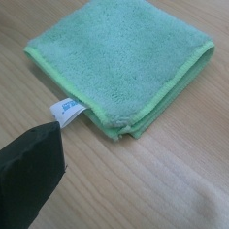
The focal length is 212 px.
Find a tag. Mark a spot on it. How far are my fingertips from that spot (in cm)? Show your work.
Where the fingertips would meet: at (163, 128), depth ~ 11.2 cm
Tag: at (65, 111), depth ~ 15.6 cm
Forward = object depth - fingertip depth = 15.6 - 11.2 = 4.4 cm
Right of the fingertips ~ -6.9 cm
Down from the fingertips ~ -1.0 cm
Distance = sqrt(forward**2 + right**2 + down**2) = sqrt(4.4**2 + (-6.9)**2 + (-1.0)**2) = 8.2 cm
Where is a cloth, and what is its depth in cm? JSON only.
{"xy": [118, 58], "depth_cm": 18.3}
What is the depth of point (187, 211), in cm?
14.1
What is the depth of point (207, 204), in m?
0.143
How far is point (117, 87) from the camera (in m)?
0.170
